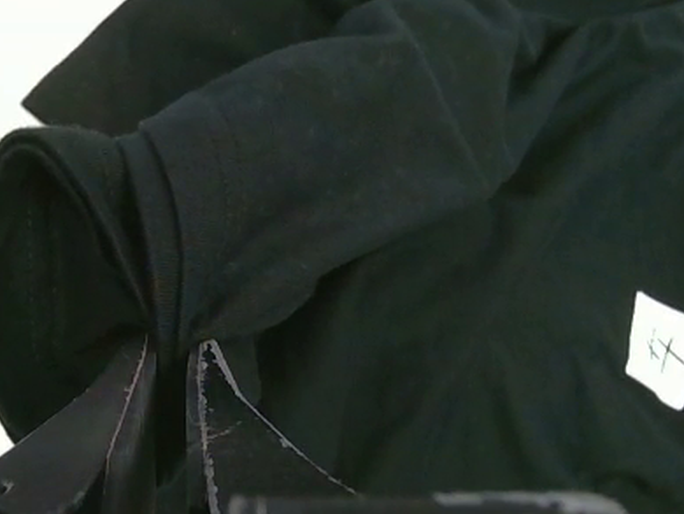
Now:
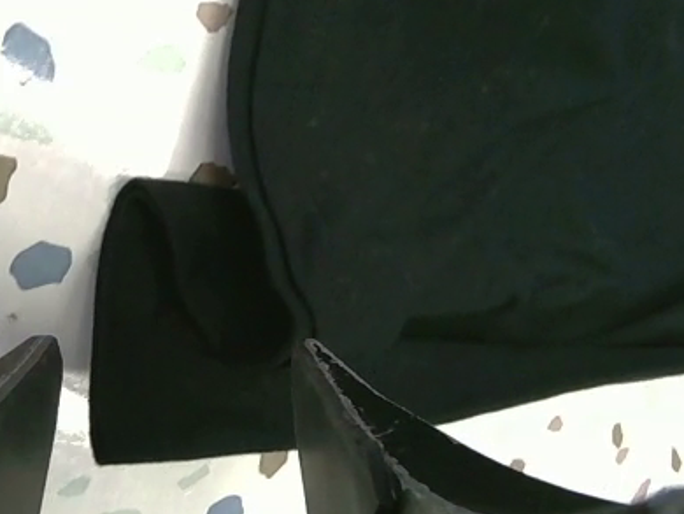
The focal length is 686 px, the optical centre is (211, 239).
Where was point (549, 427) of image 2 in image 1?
out of view
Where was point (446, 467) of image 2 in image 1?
on the gripper
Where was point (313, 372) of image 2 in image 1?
on the gripper
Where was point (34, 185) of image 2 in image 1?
out of view
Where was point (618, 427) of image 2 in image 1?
out of view
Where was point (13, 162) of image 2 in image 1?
out of view
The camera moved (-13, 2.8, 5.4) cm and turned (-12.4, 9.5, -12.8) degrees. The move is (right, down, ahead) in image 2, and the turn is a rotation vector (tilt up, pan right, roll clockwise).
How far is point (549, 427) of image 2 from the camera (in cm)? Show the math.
Same point in image 1: out of view, so can't triangulate
Depth ≈ 29.0 cm
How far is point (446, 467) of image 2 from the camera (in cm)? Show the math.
Same point in image 1: it moves with the camera, so can't triangulate
Depth ≈ 7.9 cm
